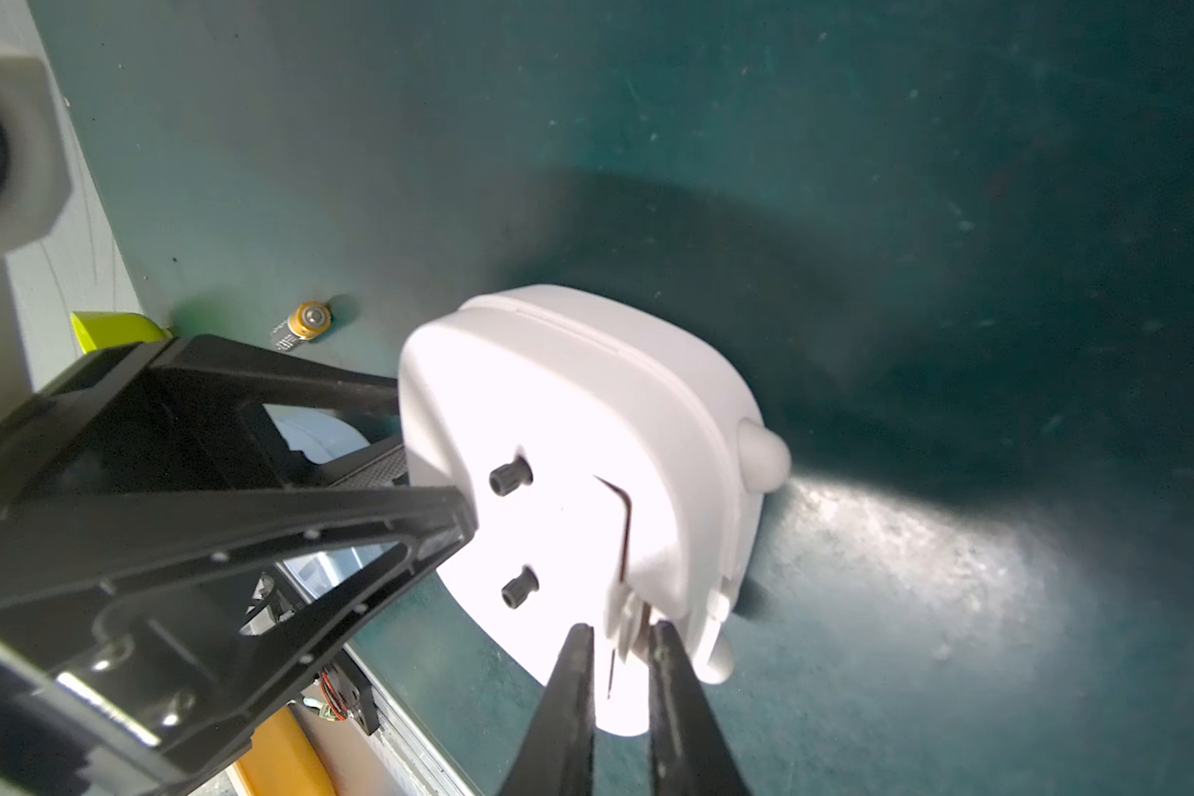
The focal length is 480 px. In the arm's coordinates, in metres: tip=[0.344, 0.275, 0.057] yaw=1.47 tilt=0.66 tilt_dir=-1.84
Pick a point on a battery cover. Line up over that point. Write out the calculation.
Battery cover: at (661, 531)
Where the gripper would land: (629, 632)
Gap right in the picture ≈ 0.004 m
Gap up in the picture ≈ 0.023 m
Picture right, in the arm's axes = (cos(yaw), sin(yaw)) = (cos(1.47), sin(1.47)) = (0.101, 0.995)
Picture up, in the arm's axes = (-sin(yaw), cos(yaw)) = (-0.995, 0.101)
Move = gap right × picture right + gap up × picture up = 0.004 × (0.101, 0.995) + 0.023 × (-0.995, 0.101) = (-0.022, 0.006) m
Target = tip + move = (0.344, 0.275) + (-0.022, 0.006) = (0.322, 0.281) m
Length of the move = √((-0.022)² + 0.006²) = 0.023 m
Lined up already (within 0.02 m)? 0.023 ≥ 0.02, so no
